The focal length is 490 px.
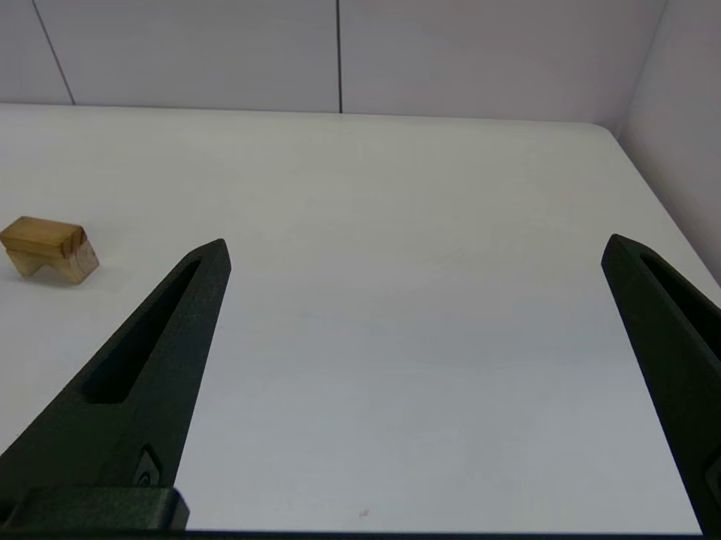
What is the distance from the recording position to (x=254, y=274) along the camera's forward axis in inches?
16.71

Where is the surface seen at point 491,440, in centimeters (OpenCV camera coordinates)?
(8.1, 10.5, 29.5)

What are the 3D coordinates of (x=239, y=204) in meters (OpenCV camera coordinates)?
(-0.129, -0.070, 0.519)

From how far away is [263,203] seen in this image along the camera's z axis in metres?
0.521

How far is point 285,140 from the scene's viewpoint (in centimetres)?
64.9

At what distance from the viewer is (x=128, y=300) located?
402 millimetres

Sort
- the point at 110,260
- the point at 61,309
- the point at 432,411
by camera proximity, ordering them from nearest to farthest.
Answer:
the point at 432,411
the point at 61,309
the point at 110,260

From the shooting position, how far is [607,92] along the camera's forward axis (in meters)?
0.638

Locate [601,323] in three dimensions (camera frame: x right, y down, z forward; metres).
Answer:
(0.188, 0.042, 0.371)

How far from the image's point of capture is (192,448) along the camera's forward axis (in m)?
0.295

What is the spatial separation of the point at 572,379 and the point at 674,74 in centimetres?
42.1

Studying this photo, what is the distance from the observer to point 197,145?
0.639m

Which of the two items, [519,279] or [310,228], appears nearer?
[519,279]

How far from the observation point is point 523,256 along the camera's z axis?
1.444 ft

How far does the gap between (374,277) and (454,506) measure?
0.203 meters

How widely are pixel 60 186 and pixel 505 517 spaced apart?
0.563 metres

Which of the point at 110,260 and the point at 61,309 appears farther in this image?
the point at 110,260

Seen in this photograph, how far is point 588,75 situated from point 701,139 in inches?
7.59

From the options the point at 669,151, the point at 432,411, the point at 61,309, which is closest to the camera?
the point at 432,411

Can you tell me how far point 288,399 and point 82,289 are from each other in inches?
8.69

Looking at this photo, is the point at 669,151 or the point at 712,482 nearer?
the point at 712,482

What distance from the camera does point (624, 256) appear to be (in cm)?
11.0

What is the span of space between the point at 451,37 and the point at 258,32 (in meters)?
0.244
